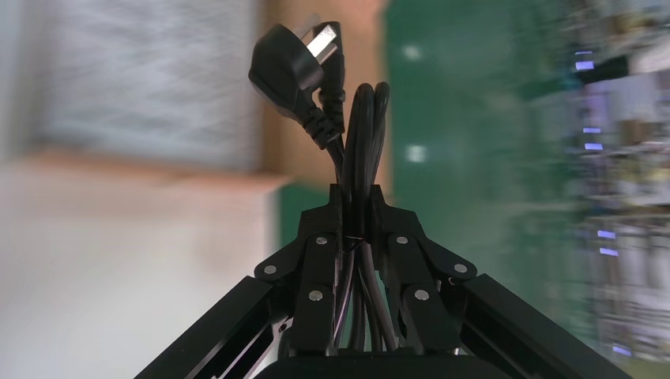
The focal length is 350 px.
1. depth of the spot at x=343, y=206
(in millimetres) No need to be exact.
About 142 mm
2. I want to know how far the spot at x=176, y=335 is from the camera. (in millimetres) No need to be exact.
About 250 mm
3. Give the depth of the spot at x=99, y=197 relative to the camera. (in millimetres) No need to be exact.
About 225 mm
